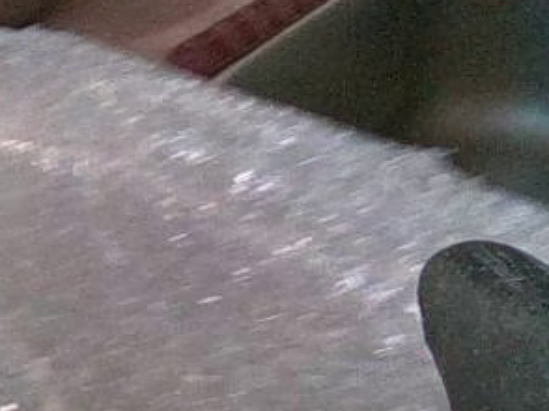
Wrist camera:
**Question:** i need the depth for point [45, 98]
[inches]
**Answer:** About 10.1 inches from the camera.

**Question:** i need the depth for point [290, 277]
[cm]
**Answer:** Maybe 18.2 centimetres.

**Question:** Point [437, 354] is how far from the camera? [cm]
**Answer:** Point [437, 354] sits about 10.2 centimetres away.

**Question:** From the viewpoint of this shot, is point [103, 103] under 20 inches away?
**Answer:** yes

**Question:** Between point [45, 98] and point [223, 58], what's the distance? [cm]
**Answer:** About 12.0 centimetres, straight-line.

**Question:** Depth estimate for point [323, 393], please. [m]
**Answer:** Depth: 0.154 metres.

